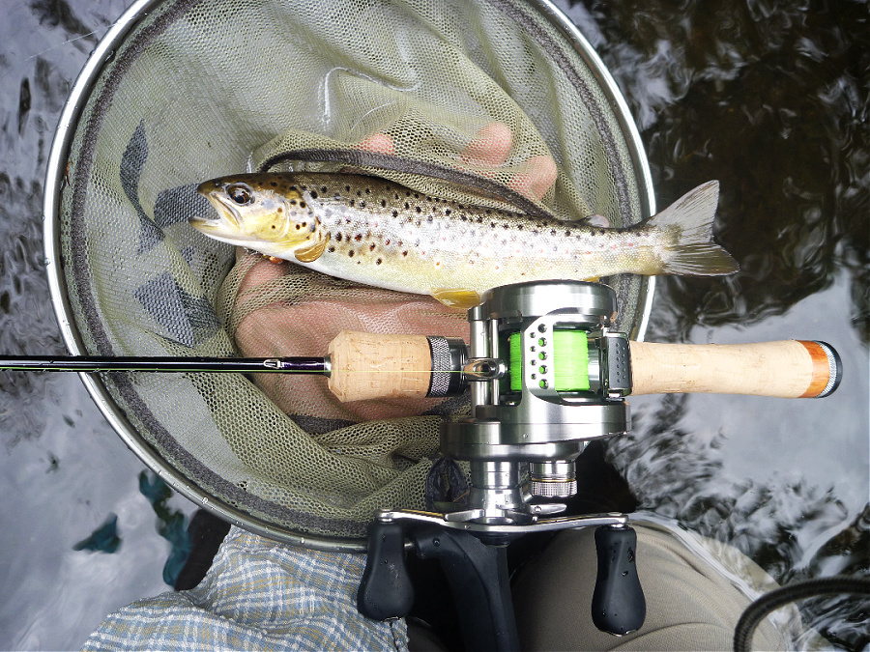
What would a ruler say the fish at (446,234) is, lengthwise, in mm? ~303 mm.
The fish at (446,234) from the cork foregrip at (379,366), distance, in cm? ~11.7 cm.
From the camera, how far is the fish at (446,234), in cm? ~42.1 cm.
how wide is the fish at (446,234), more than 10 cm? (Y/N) N.
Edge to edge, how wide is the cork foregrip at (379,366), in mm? ~28 mm.
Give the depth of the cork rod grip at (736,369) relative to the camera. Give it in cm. ~35.2 cm.
